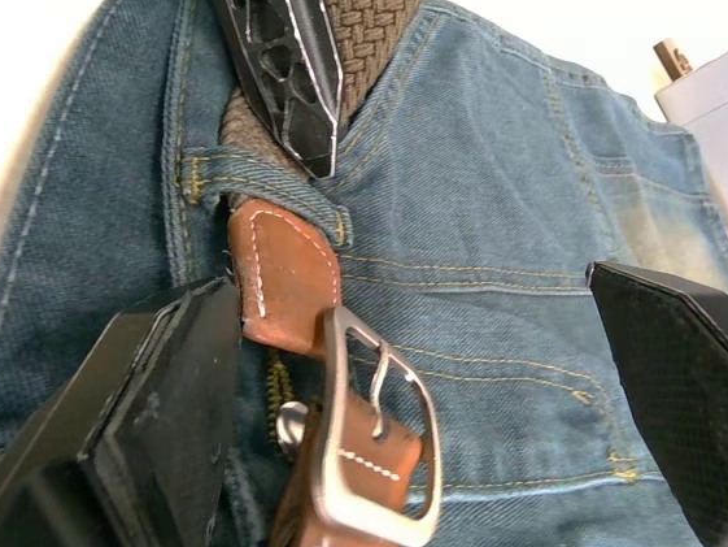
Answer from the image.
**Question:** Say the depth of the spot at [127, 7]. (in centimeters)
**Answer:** 12.9 cm

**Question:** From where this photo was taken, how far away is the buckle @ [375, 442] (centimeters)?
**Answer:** 10.4 cm

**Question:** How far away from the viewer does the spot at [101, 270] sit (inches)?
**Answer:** 4.1 in

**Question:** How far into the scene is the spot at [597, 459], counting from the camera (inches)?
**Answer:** 7.1 in

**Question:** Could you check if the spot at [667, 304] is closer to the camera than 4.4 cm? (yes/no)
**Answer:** no

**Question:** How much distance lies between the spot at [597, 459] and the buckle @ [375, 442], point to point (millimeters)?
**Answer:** 117 mm

